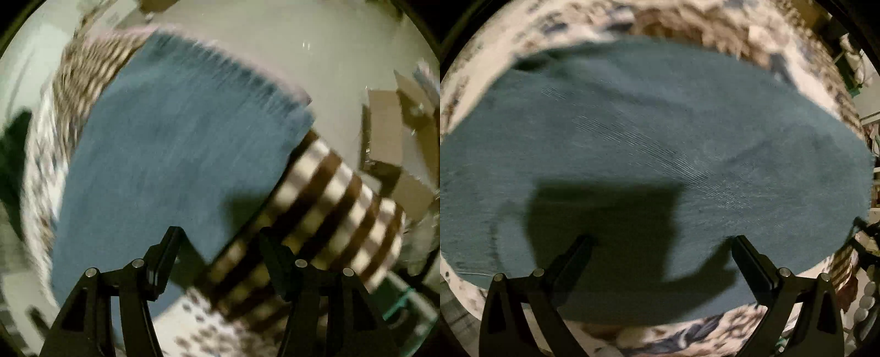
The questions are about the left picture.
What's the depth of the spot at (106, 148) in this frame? About 14.7 cm from the camera.
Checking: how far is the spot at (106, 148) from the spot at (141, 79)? The distance is about 8.2 cm.
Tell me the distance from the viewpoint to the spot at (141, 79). Somewhere near 14.0 cm.
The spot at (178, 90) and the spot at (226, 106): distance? approx 4.9 cm
